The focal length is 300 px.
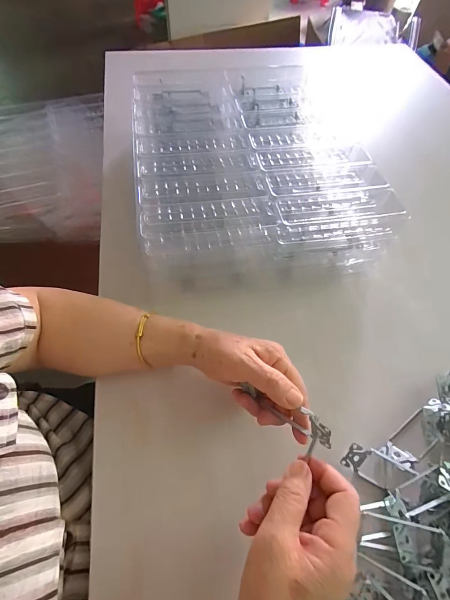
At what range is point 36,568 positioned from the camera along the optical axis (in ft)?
0.69

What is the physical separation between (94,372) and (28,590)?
199 millimetres

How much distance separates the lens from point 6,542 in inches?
7.82

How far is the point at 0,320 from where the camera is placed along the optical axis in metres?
0.29

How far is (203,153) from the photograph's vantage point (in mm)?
479

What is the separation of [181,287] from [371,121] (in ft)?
3.18

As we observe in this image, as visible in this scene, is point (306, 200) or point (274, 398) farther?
point (306, 200)

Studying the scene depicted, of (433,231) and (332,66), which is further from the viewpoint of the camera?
(433,231)

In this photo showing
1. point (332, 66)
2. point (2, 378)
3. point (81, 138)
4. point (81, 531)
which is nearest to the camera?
point (2, 378)

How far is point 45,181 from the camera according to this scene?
2.295 feet

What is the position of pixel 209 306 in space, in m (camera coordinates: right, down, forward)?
(-0.024, 0.011, 0.474)

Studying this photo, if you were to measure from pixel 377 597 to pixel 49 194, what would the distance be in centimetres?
82.1

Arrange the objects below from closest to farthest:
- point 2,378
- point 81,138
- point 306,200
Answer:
1. point 2,378
2. point 306,200
3. point 81,138

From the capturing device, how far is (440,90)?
0.84 meters

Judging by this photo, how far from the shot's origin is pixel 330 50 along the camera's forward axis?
88.4 cm

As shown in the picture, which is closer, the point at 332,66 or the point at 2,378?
the point at 2,378

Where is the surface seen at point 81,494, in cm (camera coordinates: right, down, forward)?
(-16.1, 21.7, 34.1)

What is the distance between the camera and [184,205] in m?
0.41

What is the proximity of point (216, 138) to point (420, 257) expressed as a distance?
0.90 meters

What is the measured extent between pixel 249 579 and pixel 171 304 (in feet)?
1.07

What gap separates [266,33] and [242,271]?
5.362 feet

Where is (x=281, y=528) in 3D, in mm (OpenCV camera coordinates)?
(42, 169, 225)

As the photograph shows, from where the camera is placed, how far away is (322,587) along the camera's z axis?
8.13 inches
